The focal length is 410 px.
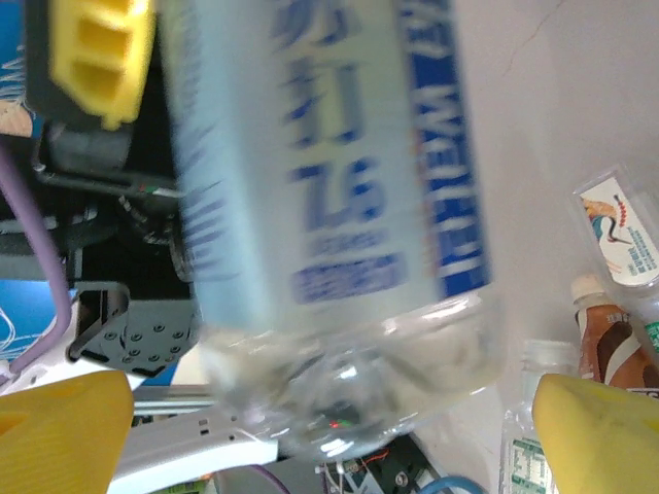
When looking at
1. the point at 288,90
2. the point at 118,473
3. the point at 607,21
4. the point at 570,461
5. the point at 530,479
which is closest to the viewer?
the point at 288,90

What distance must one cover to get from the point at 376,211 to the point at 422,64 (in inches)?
1.00

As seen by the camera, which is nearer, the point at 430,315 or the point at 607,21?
the point at 430,315

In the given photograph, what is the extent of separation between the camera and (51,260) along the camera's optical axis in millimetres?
187

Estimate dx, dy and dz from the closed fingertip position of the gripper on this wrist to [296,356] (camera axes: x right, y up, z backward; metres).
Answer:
(-0.006, 0.017, 0.033)

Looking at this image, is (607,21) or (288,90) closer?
(288,90)

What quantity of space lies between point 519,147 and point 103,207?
39.2 centimetres

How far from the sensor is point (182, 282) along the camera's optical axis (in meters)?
0.233

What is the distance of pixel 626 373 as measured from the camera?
0.271 metres

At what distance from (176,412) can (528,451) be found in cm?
54.6

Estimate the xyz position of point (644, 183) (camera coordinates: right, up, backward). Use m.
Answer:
(0.258, 0.052, -0.327)

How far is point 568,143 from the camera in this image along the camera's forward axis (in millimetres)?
381

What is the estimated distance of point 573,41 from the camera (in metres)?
0.398

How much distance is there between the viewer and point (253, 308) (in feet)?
0.212

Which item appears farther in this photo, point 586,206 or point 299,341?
point 586,206

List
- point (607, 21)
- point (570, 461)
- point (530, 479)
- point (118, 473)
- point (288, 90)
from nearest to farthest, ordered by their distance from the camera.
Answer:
point (288, 90), point (570, 461), point (530, 479), point (118, 473), point (607, 21)

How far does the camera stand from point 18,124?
18.12 inches

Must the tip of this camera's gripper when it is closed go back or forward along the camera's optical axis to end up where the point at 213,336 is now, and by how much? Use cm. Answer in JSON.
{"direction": "back", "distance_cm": 1.8}

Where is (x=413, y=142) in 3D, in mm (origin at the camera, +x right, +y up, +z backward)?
(13, 16, -63)

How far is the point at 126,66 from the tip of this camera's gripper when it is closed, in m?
0.094

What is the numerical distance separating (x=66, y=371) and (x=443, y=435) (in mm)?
354

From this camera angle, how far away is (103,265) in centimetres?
21.9

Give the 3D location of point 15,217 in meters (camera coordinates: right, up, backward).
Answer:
(-0.136, 0.013, -0.174)

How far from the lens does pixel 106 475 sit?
8.6cm

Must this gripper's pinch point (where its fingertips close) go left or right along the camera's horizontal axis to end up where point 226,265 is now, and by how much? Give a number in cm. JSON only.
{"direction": "left", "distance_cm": 1.9}
